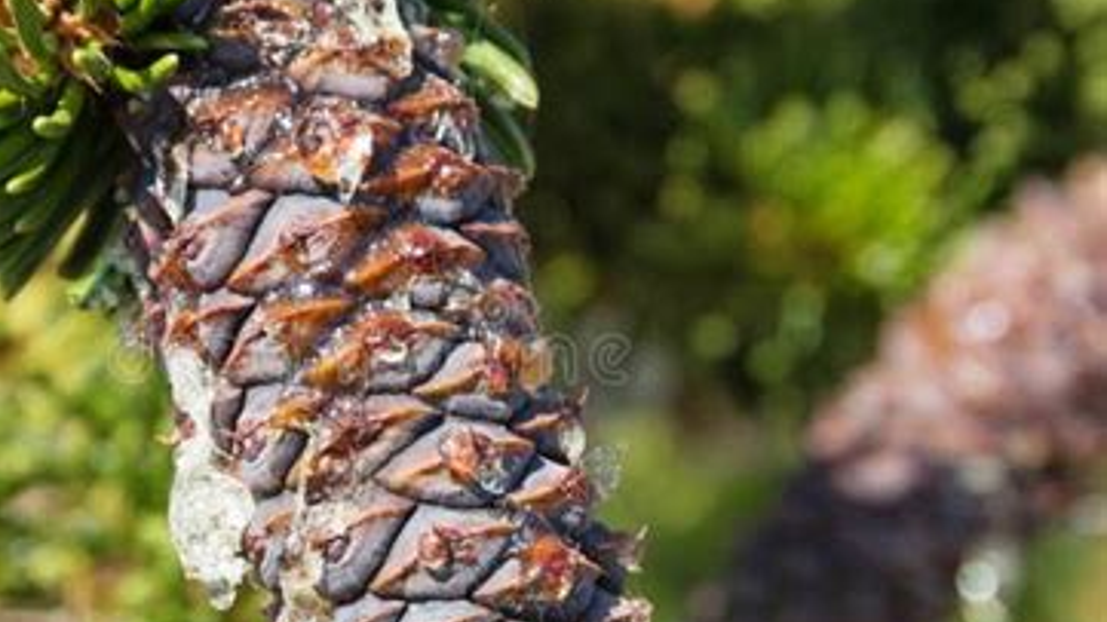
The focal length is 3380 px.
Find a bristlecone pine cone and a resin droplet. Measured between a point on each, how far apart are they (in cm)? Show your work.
Bristlecone pine cone: pixel (418, 497), depth ~ 22.9 cm
Resin droplet: pixel (203, 491), depth ~ 23.8 cm
Difference across the image ~ 1.5 cm
Depth difference = 23.8 - 22.9 = 0.9 cm
Distance = sqrt(difference across the image**2 + depth difference**2) = sqrt(1.5**2 + 0.9**2) = 1.7 cm
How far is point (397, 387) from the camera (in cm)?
23.0
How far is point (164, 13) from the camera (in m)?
0.24
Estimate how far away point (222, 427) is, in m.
0.23
